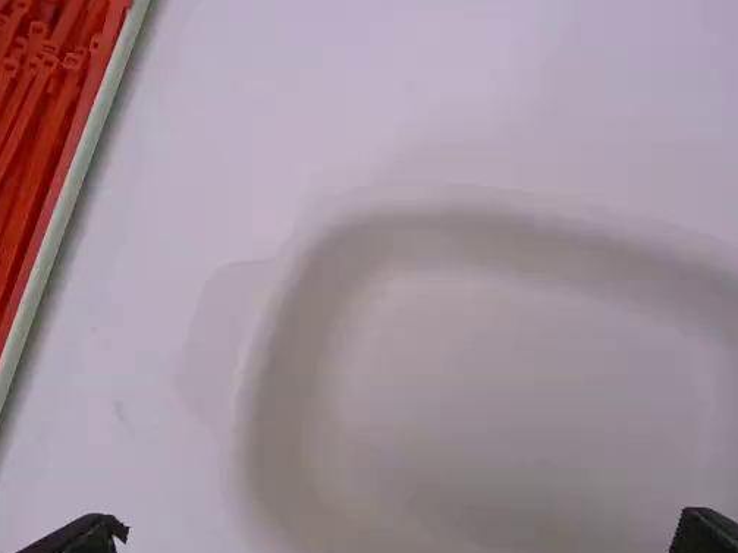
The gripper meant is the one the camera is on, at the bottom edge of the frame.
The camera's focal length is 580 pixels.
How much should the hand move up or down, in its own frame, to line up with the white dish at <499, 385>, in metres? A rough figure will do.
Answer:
Down by 0.04 metres
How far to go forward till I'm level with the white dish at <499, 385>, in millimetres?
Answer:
Roughly 123 millimetres
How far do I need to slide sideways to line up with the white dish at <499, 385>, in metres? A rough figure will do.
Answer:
Right by 0.04 metres
